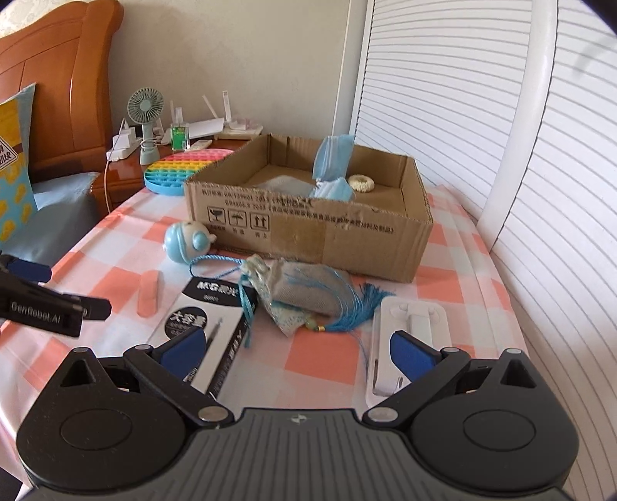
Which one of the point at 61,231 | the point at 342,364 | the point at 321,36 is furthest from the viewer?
the point at 321,36

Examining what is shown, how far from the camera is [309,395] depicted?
7.63 inches

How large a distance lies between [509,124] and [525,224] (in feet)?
0.58

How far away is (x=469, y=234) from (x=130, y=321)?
46.1 centimetres

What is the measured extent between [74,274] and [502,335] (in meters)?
0.48

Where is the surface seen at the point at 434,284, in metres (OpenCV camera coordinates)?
(0.150, 0.023, 0.292)

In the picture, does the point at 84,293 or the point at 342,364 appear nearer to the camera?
the point at 342,364

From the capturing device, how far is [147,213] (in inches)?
14.62

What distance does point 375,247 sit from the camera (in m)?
0.27

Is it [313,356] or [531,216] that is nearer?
[313,356]

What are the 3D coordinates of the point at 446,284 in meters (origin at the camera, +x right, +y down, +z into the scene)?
(0.168, 0.023, 0.293)

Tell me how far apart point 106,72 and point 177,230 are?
790mm

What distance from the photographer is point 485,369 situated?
73 millimetres

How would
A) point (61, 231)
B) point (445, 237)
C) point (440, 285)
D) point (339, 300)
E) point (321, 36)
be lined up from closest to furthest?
point (339, 300)
point (440, 285)
point (445, 237)
point (61, 231)
point (321, 36)

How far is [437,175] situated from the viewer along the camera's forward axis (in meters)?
0.56

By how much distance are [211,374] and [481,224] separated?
455 millimetres

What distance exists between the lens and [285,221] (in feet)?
0.91

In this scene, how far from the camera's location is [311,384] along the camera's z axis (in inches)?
7.95

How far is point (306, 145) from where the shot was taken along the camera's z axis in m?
0.46

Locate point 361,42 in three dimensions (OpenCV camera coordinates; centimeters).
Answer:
(22.7, -79.6, 78.6)

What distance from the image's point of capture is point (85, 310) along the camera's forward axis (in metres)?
0.16

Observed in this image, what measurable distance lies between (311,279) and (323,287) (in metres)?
0.01
